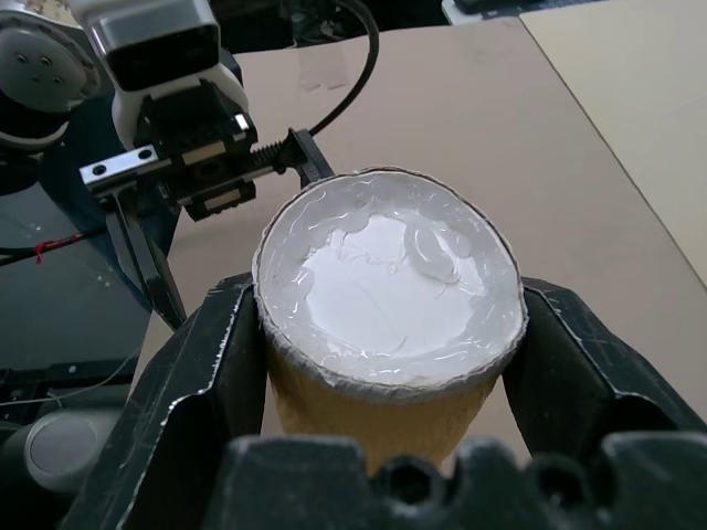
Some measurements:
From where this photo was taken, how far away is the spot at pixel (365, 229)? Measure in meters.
0.095
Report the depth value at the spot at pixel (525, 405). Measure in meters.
0.084
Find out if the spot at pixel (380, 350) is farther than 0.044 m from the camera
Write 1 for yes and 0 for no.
1
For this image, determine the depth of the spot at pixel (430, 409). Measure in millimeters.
75
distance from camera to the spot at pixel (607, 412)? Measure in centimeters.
6.1
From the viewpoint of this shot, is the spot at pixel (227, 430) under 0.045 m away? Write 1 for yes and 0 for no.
0
